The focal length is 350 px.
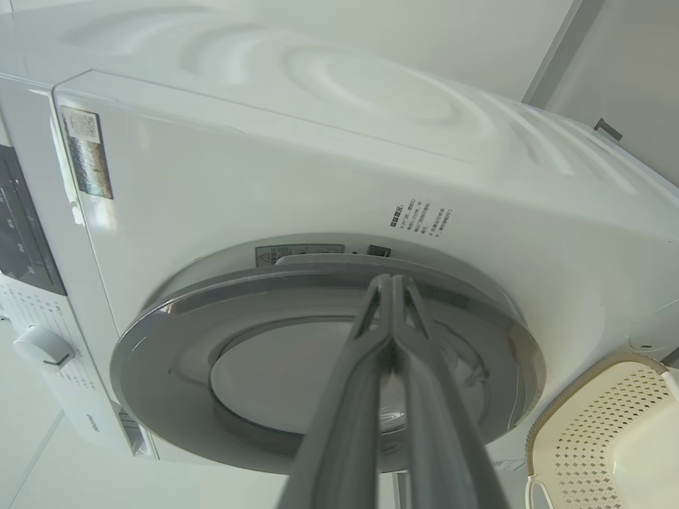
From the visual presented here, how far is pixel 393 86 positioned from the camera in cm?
37.7

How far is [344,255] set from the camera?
0.26m

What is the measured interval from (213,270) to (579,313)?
0.34m

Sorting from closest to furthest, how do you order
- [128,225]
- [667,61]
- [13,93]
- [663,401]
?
[13,93], [128,225], [663,401], [667,61]

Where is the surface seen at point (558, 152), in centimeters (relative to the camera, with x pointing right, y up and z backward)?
(25.0, 11.8, -37.4)

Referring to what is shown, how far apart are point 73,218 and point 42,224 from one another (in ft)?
0.09

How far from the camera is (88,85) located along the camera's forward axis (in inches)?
8.39

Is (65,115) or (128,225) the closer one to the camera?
(65,115)

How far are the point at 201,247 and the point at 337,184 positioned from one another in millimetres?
116

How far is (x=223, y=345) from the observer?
30.8 cm

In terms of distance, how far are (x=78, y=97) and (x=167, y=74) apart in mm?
62

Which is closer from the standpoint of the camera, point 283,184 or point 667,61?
point 283,184

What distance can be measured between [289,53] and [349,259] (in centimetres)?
25.1

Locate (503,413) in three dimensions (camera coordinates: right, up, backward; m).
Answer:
(0.167, -0.163, -0.340)

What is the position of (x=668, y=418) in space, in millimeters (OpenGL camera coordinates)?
(398, -200, -373)

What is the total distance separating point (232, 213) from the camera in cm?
25.5

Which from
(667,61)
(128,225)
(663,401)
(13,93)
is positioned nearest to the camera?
(13,93)

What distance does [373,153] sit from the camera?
23.8cm

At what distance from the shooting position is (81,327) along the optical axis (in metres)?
0.34

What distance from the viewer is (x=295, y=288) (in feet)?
0.78

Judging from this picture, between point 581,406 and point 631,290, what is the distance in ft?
0.62

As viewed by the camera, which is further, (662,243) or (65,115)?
(662,243)

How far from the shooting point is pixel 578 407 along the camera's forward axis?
401 millimetres
